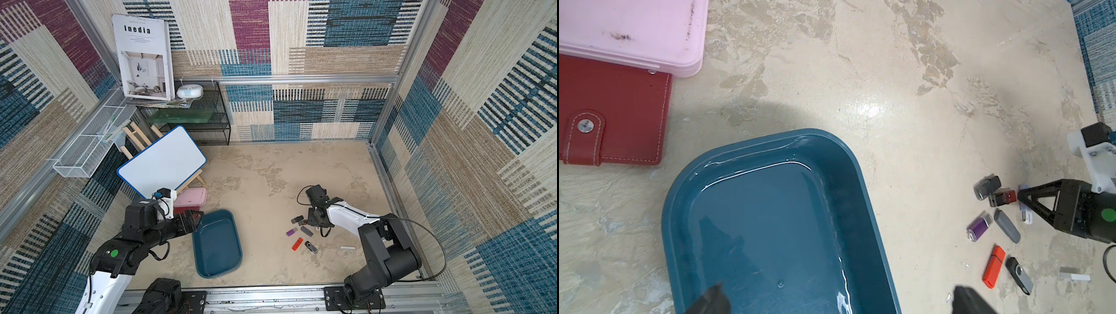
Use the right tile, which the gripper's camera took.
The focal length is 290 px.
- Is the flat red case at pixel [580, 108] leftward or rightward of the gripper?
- The flat red case at pixel [580, 108] is positioned to the gripper's left.
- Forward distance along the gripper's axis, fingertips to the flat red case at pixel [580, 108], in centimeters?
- In the pointing direction, the distance still to close between the jaws and the flat red case at pixel [580, 108] is 14.9 centimeters.
